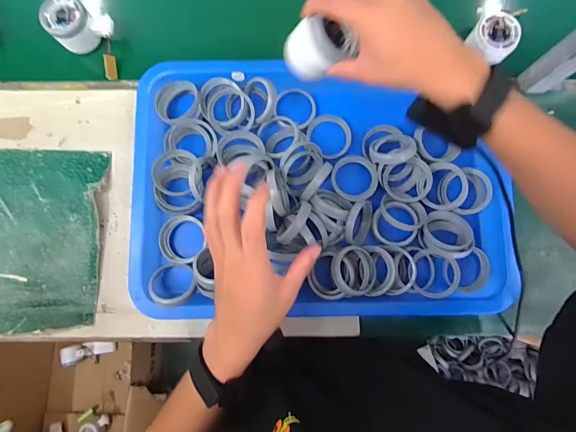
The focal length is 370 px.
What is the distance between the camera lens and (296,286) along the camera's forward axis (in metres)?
0.327

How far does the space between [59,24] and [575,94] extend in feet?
2.353

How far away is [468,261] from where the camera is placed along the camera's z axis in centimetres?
48.9

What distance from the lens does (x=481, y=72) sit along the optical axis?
11.52 inches

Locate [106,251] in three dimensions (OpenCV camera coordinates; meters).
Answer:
(-0.238, 0.046, 0.497)

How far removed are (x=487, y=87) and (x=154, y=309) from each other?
421 millimetres

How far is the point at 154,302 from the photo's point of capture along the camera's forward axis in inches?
17.94

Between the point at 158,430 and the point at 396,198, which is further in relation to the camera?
the point at 396,198

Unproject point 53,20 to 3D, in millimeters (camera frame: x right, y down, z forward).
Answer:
(-314, -263, 501)

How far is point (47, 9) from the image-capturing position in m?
0.497

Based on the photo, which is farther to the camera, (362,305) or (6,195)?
(6,195)

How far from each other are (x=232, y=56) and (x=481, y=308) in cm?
79.9

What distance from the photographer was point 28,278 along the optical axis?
49.2cm

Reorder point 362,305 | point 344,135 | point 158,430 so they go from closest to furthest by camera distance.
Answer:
point 158,430 → point 362,305 → point 344,135

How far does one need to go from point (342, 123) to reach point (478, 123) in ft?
0.731

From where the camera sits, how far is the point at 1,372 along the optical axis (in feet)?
3.331

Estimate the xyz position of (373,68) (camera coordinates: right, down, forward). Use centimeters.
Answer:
(7.6, -13.0, 32.2)

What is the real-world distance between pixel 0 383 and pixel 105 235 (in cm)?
84.3

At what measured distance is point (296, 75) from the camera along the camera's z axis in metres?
0.380

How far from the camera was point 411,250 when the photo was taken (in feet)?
1.535

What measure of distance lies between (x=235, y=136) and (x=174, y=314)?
0.234 meters

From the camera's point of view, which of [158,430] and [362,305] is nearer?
[158,430]

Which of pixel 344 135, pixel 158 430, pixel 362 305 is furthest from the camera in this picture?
pixel 344 135
